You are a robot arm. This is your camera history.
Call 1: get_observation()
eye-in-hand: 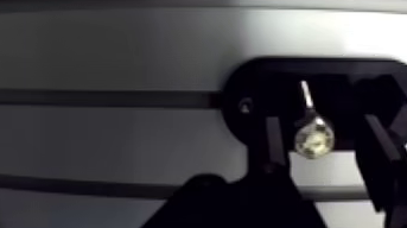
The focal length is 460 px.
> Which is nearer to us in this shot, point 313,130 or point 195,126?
point 313,130
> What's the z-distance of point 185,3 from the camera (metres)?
0.217
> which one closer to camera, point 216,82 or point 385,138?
point 385,138
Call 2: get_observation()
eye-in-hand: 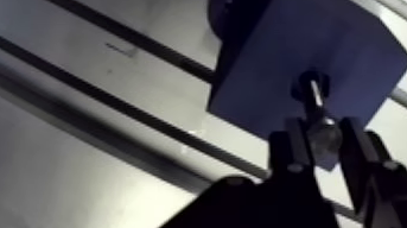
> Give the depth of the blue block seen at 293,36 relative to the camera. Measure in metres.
0.200
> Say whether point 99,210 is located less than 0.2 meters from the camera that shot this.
no
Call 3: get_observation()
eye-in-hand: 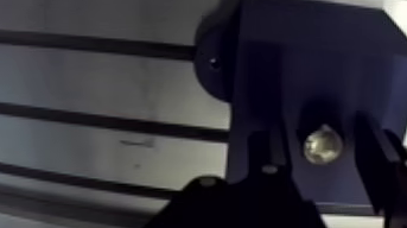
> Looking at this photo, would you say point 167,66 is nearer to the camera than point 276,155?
no
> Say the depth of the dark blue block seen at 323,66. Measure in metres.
0.166
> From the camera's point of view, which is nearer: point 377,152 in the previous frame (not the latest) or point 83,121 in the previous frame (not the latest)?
point 377,152 in the previous frame (not the latest)
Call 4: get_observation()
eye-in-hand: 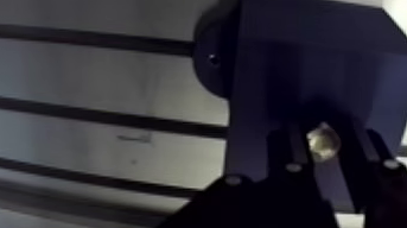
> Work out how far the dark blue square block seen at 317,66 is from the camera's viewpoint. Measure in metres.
0.166
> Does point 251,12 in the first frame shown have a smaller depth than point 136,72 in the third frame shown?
yes
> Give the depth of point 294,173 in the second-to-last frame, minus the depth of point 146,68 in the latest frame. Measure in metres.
-0.066
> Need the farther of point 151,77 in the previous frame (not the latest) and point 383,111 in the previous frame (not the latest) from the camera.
point 151,77 in the previous frame (not the latest)
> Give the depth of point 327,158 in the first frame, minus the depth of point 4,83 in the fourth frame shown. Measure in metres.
-0.044
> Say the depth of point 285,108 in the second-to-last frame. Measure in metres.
0.176
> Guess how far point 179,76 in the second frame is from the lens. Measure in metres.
0.294
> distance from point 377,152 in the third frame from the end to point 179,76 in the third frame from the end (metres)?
0.170
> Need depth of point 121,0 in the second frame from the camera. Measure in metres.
0.273
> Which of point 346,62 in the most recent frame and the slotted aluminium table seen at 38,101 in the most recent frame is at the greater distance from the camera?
slotted aluminium table seen at 38,101 in the most recent frame
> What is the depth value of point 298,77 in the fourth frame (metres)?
0.169
